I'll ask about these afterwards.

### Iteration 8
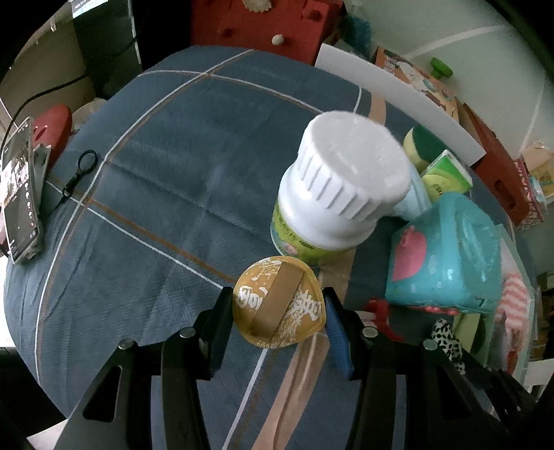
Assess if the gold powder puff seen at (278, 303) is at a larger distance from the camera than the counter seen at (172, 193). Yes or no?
no

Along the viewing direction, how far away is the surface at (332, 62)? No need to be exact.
282 mm

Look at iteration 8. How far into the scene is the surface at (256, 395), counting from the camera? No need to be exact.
121 mm

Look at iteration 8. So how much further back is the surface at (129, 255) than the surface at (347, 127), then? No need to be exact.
57 mm


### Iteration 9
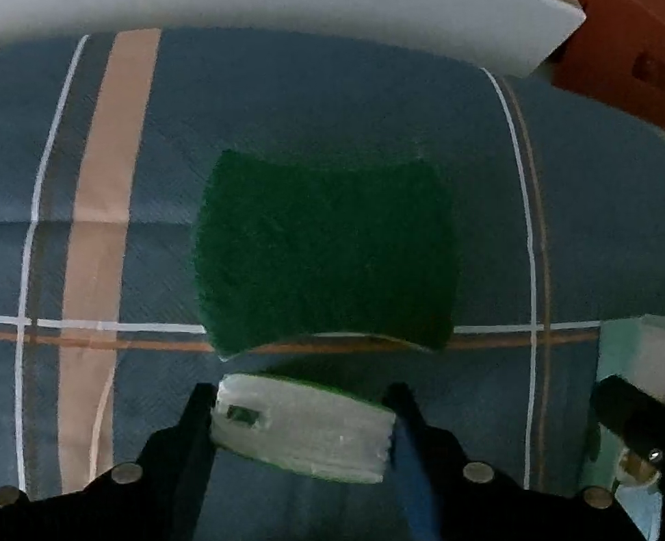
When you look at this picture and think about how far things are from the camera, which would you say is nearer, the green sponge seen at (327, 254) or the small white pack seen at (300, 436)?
the small white pack


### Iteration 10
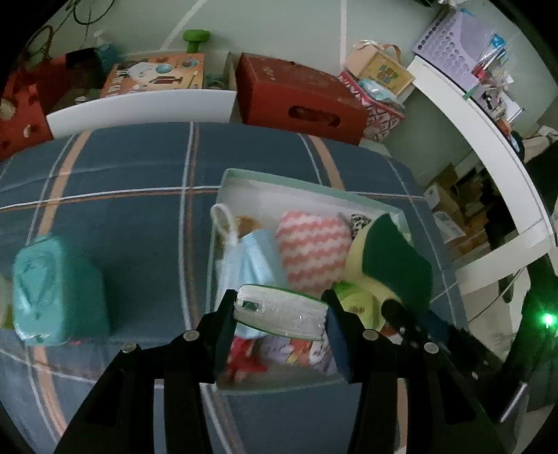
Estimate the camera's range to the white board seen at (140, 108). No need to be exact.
270 mm

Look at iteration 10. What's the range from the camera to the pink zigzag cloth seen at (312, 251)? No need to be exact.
226 mm

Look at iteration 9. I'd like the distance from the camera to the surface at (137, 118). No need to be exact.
171 mm

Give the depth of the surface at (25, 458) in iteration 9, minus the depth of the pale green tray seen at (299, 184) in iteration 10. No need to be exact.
-139 mm

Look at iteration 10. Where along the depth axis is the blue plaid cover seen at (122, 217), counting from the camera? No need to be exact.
200 mm

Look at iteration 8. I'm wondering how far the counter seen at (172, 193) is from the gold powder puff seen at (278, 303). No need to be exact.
122 mm

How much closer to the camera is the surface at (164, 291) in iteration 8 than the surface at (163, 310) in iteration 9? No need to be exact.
23 mm

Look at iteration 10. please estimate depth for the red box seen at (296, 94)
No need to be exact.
397 mm

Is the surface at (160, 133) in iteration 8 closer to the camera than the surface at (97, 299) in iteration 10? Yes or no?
no

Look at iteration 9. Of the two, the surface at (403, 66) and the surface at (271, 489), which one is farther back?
the surface at (403, 66)

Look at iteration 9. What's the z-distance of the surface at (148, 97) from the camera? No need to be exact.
174 mm

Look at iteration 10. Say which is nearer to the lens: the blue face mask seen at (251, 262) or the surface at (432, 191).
the blue face mask seen at (251, 262)

